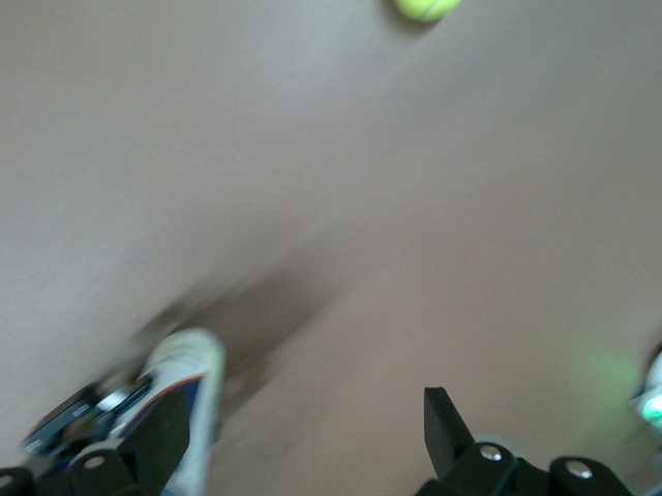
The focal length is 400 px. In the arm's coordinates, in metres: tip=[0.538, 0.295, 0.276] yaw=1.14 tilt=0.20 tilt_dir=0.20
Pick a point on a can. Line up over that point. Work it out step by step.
Can: at (206, 406)
Going straight down, the gripper lands at: (288, 234)
Error right in the image ~ -0.080 m
Error up in the image ~ -0.126 m
Image right, in the arm's axes = (cos(yaw), sin(yaw)) = (cos(1.14), sin(1.14)) = (0.418, 0.909)
Image up, in the arm's axes = (-sin(yaw), cos(yaw)) = (-0.909, 0.418)
Move = error right * image right + error up * image up = -0.080 * (0.418, 0.909) + (-0.126) * (-0.909, 0.418) = (0.081, -0.125) m
Target = tip + move = (0.538, 0.295) + (0.081, -0.125) = (0.619, 0.170) m
Distance to move = sqrt(0.081**2 + (-0.125)**2) = 0.149 m
Lined up before moving (within 0.02 m)? 0.149 >= 0.02, so no
